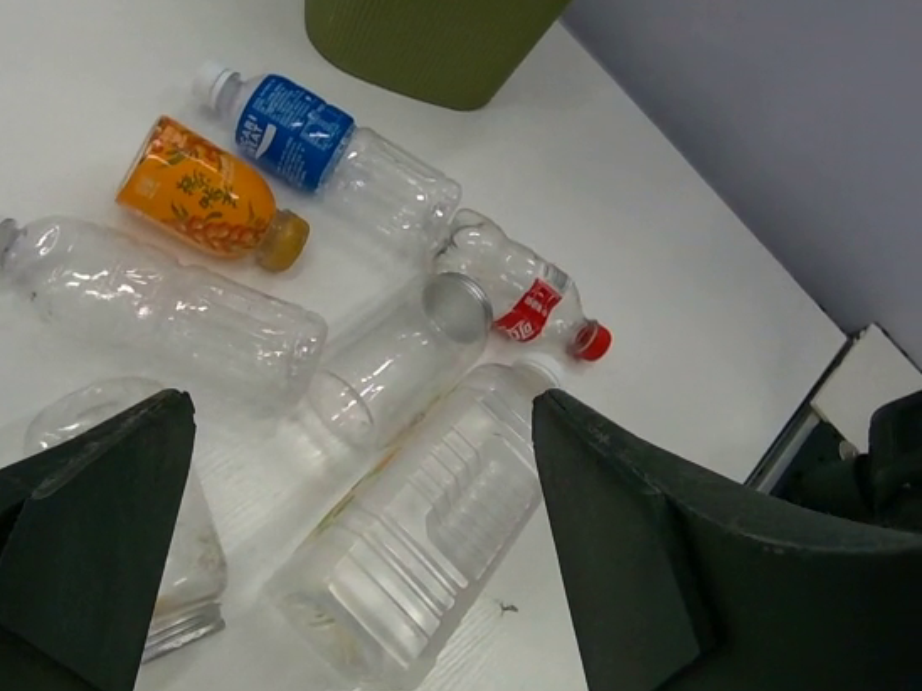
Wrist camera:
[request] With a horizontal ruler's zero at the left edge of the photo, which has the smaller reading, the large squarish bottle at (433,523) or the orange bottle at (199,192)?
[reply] the orange bottle
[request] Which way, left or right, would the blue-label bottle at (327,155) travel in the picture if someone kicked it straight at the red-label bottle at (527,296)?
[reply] right
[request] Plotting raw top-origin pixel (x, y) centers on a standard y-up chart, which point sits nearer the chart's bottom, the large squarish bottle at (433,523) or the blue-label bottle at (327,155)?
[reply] the blue-label bottle
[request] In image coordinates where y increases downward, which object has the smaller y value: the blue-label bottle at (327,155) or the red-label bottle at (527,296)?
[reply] the blue-label bottle
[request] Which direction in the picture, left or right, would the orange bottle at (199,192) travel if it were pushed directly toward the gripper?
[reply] right
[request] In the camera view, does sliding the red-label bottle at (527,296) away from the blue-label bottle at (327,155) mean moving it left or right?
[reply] right
